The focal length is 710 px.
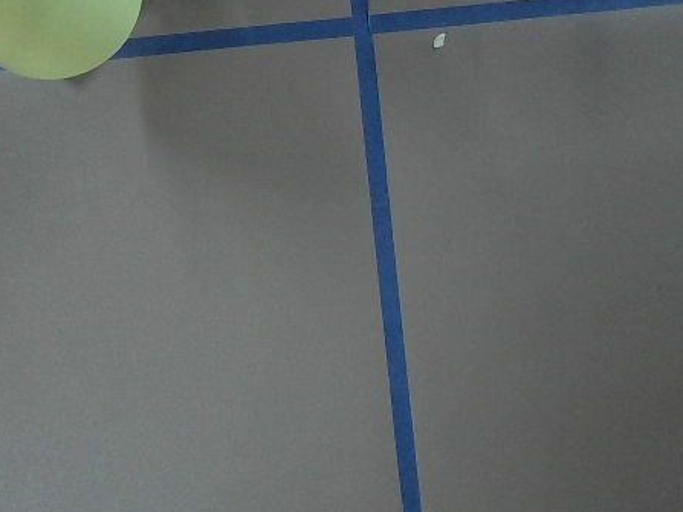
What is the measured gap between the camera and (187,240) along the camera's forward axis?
0.369 metres

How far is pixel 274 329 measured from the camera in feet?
1.219

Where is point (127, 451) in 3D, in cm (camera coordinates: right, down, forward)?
(-11.0, 10.1, 37.8)

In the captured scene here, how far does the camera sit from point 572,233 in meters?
0.365

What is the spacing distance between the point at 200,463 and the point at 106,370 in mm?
69

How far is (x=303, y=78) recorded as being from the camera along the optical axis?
1.186 feet

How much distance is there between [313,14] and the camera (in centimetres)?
35.9

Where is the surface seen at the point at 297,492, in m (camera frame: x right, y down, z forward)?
(-0.023, 0.123, 0.378)

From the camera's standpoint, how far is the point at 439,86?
1.183 ft

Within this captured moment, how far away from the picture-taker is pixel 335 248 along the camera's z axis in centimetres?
36.8

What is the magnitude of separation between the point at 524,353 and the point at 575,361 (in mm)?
27

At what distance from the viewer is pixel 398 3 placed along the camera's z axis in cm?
35.8

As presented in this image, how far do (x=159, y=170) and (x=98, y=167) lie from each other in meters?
0.031

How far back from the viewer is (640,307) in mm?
368

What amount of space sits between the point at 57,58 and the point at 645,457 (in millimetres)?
339

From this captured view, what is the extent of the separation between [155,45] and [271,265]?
127 millimetres

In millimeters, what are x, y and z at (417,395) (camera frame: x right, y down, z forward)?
(40, 72, 373)

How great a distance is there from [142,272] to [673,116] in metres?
0.286
